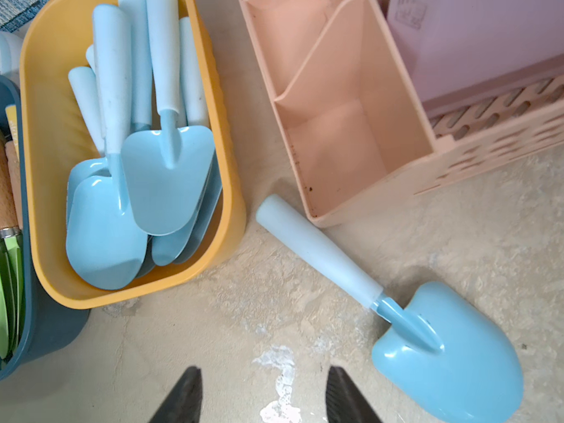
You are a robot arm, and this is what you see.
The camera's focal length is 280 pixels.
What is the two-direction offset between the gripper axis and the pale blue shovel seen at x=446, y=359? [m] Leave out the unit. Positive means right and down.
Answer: [0.114, 0.058]
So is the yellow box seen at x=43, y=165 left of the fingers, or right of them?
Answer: left
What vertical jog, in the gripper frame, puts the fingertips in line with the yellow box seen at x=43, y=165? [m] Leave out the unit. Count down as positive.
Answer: -0.030
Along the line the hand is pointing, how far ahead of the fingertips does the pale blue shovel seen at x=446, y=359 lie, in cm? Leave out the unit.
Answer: 6.2
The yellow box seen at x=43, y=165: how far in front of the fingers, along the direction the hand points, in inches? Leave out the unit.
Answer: 6.6
